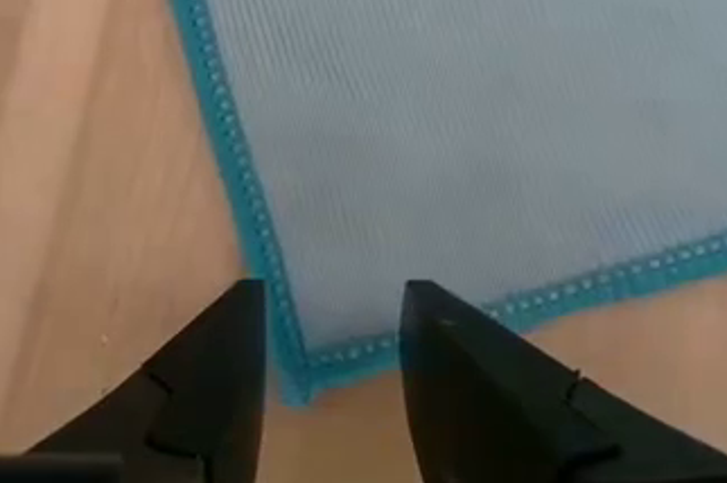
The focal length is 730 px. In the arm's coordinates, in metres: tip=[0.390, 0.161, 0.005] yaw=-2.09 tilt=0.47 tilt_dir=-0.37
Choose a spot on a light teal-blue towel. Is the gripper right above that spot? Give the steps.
Light teal-blue towel: at (581, 3)
Where the gripper would land: (342, 311)
Error right in the image ~ 0.041 m
Error up in the image ~ 0.051 m
Image right, in the arm's axes = (cos(yaw), sin(yaw)) = (cos(-2.09), sin(-2.09)) = (-0.496, -0.868)
Image up, in the arm's axes = (-sin(yaw), cos(yaw)) = (0.868, -0.496)
Move = error right * image right + error up * image up = 0.041 * (-0.496, -0.868) + 0.051 * (0.868, -0.496) = (0.024, -0.061) m
Goal = tip + move = (0.390, 0.161) + (0.024, -0.061) = (0.414, 0.100) m
Distance to move = sqrt(0.024**2 + (-0.061)**2) = 0.066 m
Lined up (within 0.02 m)? 0.066 >= 0.02, so no
